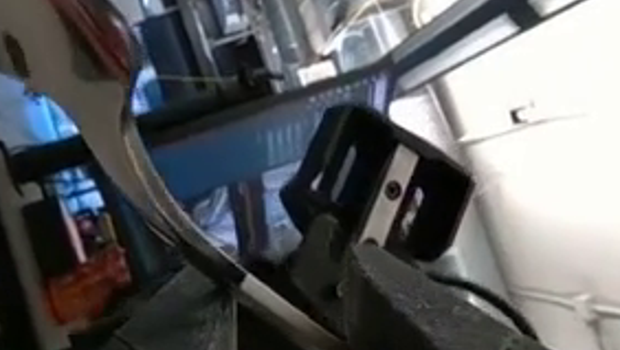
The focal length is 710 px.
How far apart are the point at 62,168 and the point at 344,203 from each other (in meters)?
0.809

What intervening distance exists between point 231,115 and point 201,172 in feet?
0.297

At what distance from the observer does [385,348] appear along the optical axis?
0.087 meters

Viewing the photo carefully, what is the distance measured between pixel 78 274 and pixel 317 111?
0.395 m

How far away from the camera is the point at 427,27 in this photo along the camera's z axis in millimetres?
2752

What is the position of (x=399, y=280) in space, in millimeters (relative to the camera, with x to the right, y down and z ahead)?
(11, 13, 91)

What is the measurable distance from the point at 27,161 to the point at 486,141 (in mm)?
3413

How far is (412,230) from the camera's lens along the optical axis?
240 mm

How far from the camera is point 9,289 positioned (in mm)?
897

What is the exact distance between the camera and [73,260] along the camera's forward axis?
96.0 cm

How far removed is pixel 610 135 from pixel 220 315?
125.85 inches

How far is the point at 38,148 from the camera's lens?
0.966 metres

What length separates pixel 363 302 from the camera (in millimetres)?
93

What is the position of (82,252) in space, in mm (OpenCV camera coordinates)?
(-322, 108, 972)

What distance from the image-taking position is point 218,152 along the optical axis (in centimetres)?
93.2

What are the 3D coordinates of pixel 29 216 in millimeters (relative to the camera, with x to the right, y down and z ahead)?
(-391, 58, 951)

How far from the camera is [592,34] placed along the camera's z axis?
2.935 meters
